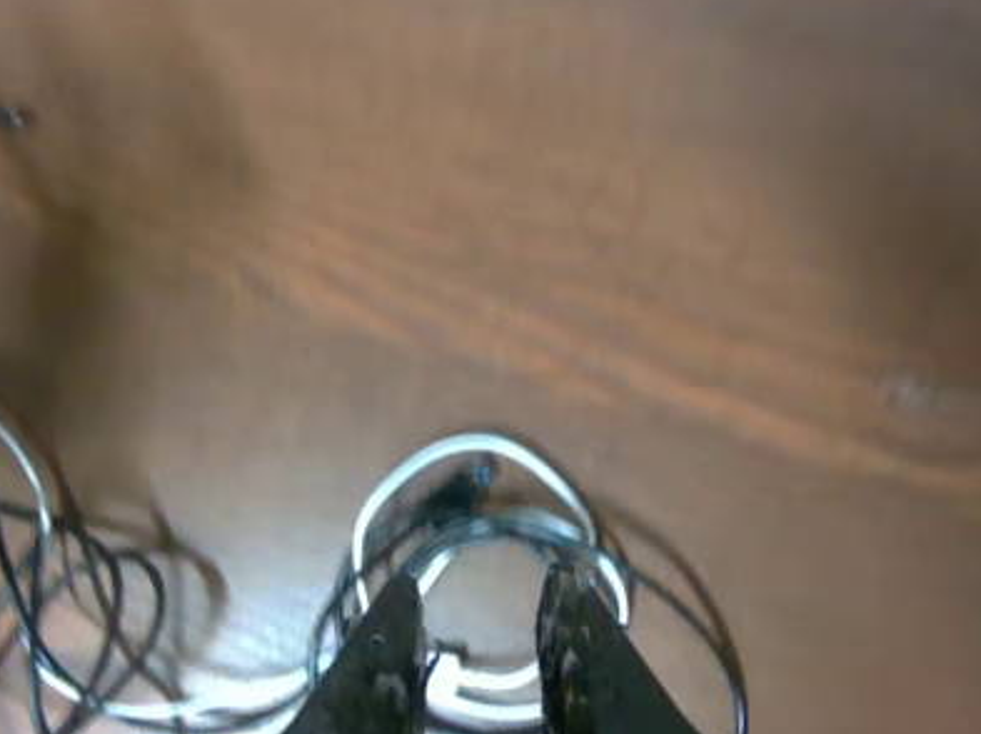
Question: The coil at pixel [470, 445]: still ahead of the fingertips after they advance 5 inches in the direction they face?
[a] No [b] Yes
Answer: [b]

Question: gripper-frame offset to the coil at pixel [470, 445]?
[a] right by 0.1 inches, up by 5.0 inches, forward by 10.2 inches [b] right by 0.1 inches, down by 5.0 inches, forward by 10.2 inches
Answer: [b]

